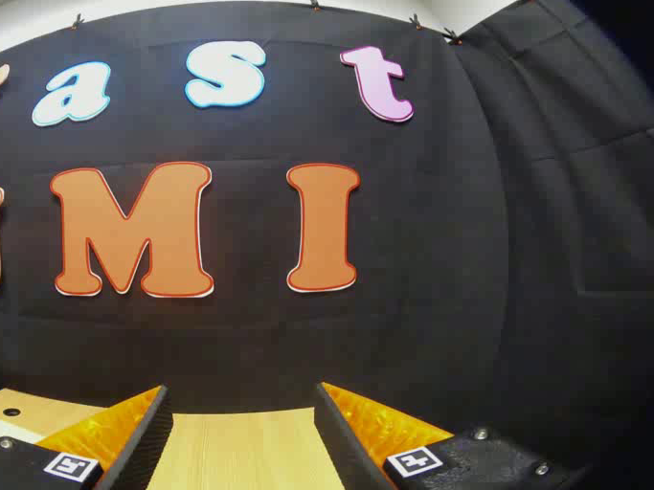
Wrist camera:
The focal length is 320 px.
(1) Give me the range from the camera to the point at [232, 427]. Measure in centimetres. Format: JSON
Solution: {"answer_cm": 55.4}
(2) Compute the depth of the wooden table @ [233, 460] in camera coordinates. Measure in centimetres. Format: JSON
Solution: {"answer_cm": 43.2}
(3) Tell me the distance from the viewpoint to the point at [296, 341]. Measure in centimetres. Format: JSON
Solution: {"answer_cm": 64.4}
